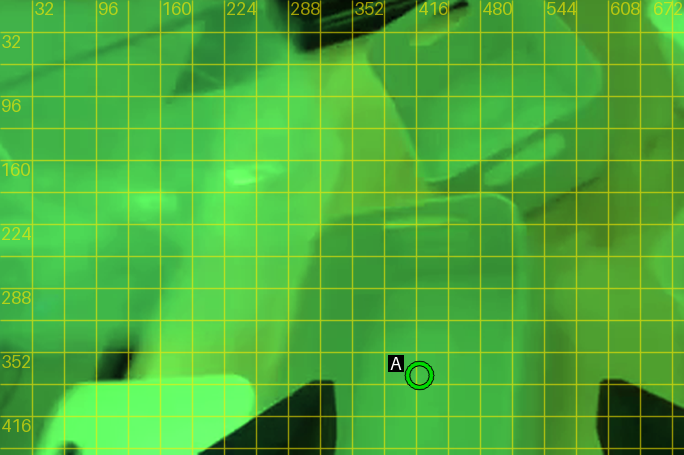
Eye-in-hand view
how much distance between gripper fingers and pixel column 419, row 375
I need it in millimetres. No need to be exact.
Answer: 304
